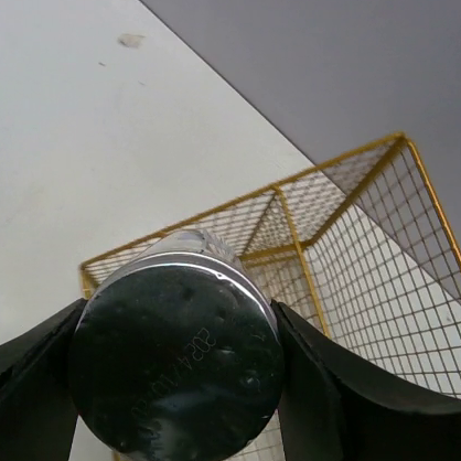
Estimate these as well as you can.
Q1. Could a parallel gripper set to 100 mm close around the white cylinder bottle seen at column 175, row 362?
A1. Yep

